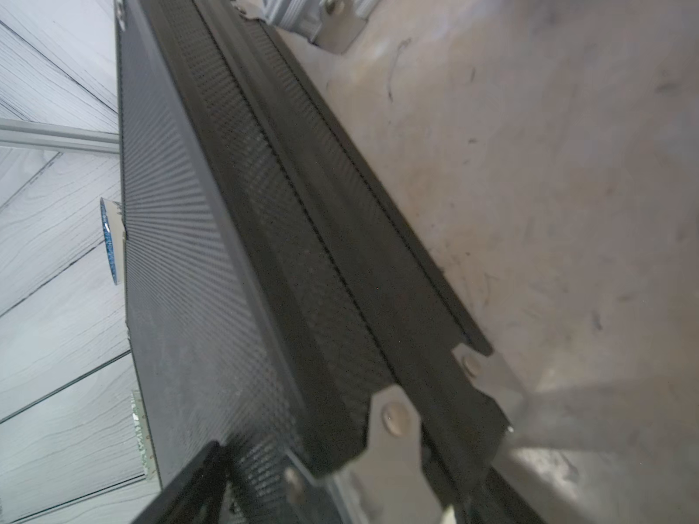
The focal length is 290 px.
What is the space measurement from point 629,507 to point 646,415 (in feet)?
0.072

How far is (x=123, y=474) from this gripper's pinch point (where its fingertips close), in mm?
570

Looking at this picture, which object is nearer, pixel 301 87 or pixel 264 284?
pixel 264 284

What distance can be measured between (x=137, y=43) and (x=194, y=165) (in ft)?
0.220

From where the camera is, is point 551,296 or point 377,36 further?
point 377,36

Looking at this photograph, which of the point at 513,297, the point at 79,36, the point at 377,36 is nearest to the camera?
the point at 513,297

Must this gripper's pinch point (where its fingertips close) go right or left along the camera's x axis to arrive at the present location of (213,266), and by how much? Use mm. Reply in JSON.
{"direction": "left", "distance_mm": 34}

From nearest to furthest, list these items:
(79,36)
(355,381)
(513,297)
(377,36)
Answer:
(355,381)
(513,297)
(377,36)
(79,36)

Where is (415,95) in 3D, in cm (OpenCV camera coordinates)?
(2.1, -5.0, 9.8)

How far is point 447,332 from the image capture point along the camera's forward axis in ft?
0.267

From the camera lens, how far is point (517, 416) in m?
0.083

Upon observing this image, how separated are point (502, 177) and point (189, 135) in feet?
0.283

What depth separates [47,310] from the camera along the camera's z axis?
43.6 cm

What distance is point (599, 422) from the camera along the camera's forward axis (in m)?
0.071

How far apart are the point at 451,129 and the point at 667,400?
7.8 cm

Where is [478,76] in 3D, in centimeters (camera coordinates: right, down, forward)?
(3.5, -4.7, 8.4)

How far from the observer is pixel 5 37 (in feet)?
1.181

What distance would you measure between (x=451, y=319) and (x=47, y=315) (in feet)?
2.006

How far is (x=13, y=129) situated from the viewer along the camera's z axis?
1.470ft

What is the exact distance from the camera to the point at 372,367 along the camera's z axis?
2.53 inches

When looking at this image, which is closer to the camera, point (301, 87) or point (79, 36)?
point (301, 87)

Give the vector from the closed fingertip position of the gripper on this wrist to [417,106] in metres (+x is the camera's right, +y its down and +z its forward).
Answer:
(0.024, -0.101, 0.004)

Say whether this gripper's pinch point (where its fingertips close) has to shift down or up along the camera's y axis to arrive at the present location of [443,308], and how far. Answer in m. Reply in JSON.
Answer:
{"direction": "up", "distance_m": 0.041}

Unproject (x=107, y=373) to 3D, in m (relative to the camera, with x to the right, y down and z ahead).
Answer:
(-0.391, 0.168, 0.454)

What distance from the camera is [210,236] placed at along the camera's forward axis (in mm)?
77

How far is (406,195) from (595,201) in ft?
0.166

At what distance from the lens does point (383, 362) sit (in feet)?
0.217
